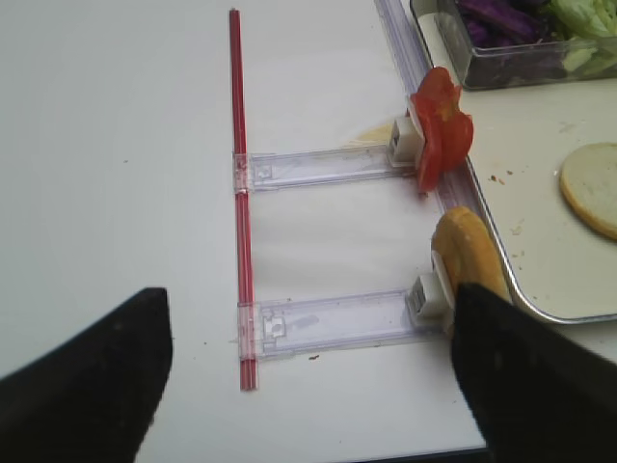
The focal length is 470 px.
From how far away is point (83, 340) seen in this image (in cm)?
8.9

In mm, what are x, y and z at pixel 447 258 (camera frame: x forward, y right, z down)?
(290, 85, 30)

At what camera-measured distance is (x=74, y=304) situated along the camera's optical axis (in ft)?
1.128

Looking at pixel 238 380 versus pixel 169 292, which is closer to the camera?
pixel 238 380

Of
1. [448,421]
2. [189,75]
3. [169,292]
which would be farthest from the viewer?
[189,75]

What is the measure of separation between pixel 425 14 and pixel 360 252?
0.292m

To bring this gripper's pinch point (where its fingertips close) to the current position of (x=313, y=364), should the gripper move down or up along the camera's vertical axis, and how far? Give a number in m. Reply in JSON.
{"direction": "down", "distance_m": 0.076}

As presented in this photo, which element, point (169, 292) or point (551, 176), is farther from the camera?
point (551, 176)

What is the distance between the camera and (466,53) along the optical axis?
43.2 centimetres

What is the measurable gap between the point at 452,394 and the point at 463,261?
97 millimetres

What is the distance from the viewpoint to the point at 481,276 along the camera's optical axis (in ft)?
0.811

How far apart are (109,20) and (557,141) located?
18.41 inches

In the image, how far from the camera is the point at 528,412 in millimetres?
85

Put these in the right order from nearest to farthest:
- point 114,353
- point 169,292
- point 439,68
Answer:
point 114,353, point 169,292, point 439,68

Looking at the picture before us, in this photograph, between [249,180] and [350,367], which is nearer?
[350,367]

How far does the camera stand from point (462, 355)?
0.115m

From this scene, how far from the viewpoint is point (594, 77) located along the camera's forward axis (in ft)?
1.473

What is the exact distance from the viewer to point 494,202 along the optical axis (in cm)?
38.1

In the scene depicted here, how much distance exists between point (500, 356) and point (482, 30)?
439 millimetres

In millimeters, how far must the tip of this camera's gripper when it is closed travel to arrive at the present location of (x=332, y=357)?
212

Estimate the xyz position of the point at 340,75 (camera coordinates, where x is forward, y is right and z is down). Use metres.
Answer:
(0.464, 0.031, -0.131)

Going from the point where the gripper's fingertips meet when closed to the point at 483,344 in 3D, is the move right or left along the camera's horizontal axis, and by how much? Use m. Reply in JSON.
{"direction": "right", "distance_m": 0.037}

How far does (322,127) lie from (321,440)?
0.255m

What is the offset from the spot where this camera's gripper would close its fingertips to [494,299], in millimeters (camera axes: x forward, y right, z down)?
(-15, 40, -8)

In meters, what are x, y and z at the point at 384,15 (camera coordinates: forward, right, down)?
(0.512, 0.080, -0.208)

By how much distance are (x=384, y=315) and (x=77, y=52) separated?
0.406m

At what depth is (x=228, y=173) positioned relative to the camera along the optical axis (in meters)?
0.404
